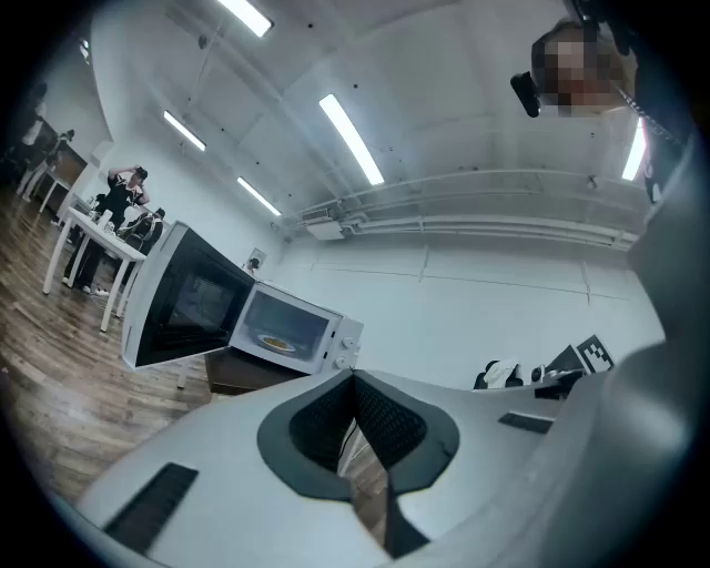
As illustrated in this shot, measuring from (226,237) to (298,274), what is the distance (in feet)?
7.157

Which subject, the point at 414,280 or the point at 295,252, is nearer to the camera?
the point at 414,280

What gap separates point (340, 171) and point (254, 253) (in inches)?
130.08

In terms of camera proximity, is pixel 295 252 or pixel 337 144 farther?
pixel 295 252

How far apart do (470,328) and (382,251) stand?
209.4 centimetres

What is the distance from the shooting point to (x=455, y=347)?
186.2 cm

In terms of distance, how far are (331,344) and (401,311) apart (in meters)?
2.047

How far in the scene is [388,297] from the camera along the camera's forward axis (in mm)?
2688

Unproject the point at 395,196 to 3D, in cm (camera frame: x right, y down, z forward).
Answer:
(75.1, -165.9, 291.2)

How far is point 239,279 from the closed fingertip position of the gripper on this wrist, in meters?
0.457

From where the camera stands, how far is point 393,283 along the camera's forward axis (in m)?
2.785

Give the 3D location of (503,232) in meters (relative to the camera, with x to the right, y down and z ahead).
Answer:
(2.028, -0.717, 1.811)

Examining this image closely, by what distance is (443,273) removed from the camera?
2.430 meters

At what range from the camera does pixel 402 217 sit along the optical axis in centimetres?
264.3

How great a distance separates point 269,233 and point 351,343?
5214 millimetres

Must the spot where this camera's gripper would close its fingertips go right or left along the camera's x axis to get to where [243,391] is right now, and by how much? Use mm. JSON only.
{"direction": "left", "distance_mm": 267}

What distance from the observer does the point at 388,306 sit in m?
2.610

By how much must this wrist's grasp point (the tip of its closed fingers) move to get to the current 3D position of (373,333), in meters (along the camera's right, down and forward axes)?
(0.263, 0.705, 2.405)

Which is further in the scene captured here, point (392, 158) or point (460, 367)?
point (392, 158)

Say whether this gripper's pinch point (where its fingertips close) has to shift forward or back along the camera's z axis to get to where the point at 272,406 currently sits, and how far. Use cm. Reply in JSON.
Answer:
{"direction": "back", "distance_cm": 5.1}

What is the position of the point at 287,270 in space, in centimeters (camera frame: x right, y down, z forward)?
(-198.2, -41.7, 467.7)

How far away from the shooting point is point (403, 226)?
2677 mm

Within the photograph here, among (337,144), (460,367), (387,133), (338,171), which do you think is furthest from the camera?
(338,171)

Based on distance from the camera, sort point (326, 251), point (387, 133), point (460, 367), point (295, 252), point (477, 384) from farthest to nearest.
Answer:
point (295, 252)
point (326, 251)
point (387, 133)
point (460, 367)
point (477, 384)

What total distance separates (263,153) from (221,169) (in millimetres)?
1598

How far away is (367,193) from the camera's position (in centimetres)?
306.7

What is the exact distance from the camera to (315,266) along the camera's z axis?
160.69 inches
